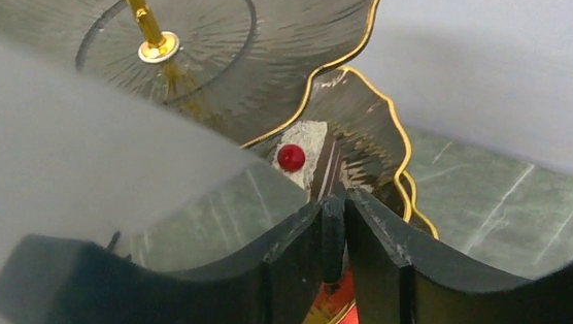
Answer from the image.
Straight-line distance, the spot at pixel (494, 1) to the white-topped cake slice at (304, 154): 186 mm.
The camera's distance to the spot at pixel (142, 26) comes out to 166 mm.
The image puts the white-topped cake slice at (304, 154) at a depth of 219 mm.
